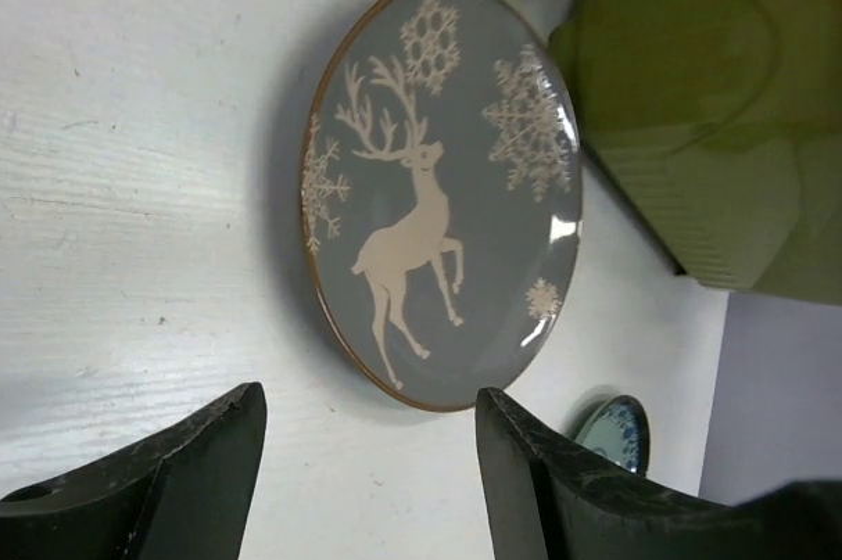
- How far apart sideways are the gripper tips and the plate seen at (440, 186), and in what direction? Reply in plain English.
- 1.2 inches right.
